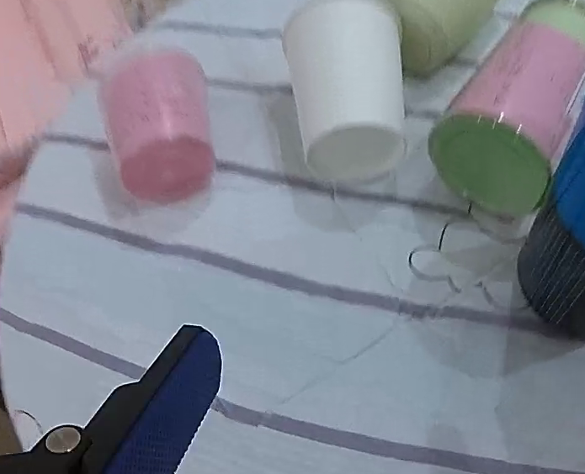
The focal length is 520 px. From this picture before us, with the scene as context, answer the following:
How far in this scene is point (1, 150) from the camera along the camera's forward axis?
65.5 centimetres

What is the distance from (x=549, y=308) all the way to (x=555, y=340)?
1.8 cm

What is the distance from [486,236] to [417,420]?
0.10 m

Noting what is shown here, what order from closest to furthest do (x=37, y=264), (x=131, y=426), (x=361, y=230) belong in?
(x=131, y=426), (x=361, y=230), (x=37, y=264)

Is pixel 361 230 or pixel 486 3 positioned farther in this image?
pixel 486 3

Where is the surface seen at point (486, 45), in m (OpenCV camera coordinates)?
(0.132, -0.134, 0.327)

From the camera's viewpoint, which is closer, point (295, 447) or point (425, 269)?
point (295, 447)

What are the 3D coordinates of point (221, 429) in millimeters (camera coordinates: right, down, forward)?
(-33, 83, 213)

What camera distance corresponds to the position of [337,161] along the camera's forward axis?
10.39 inches

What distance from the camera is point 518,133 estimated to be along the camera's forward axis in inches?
8.03

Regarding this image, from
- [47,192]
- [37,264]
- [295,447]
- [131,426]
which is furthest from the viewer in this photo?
[47,192]

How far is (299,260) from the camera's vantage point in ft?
0.84

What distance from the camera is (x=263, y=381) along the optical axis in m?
0.22

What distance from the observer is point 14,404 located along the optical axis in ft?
0.80

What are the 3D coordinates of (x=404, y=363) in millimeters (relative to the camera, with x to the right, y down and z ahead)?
(47, 55, 217)

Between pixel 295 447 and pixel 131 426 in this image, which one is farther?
pixel 295 447

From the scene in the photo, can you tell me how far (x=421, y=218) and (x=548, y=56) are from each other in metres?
0.11

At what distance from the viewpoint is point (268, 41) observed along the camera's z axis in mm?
362

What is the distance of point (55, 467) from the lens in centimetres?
7.2

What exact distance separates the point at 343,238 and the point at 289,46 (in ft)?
0.37

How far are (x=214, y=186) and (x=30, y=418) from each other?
0.542 feet

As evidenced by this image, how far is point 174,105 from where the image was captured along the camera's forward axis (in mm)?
267

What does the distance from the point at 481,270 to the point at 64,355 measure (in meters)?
0.21
